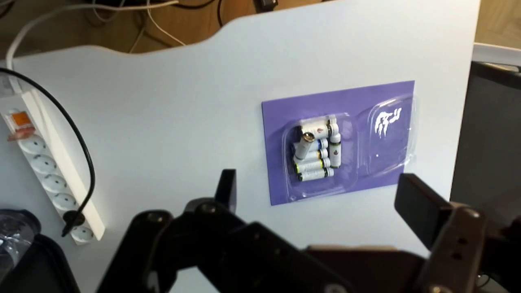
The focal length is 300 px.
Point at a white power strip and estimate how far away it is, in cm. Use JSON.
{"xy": [60, 175], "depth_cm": 55.5}
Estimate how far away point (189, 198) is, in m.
0.653
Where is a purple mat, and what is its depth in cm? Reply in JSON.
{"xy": [276, 191], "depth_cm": 68.3}
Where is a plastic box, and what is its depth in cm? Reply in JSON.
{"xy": [346, 177], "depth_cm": 69.7}
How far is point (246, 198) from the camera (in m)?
0.679
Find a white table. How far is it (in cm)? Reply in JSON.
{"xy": [182, 122], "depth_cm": 57.9}
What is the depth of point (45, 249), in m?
0.636
